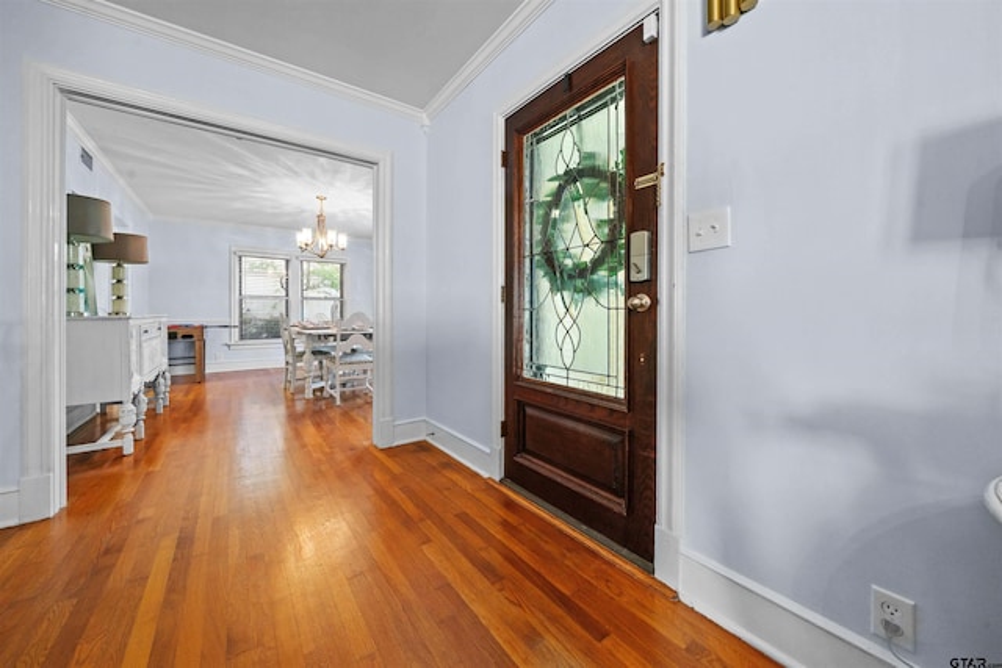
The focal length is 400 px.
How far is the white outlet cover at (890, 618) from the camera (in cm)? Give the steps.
Edge pixels: (871, 585), (914, 651)
Physical size ≈ 17.6 cm
Size in pixels = √((914 − 871)² + (651 − 585)²) = 79 px
Depth = focal length × physical size ÷ size in pixels = 400 × 17.6 ÷ 79 = 89.1 cm
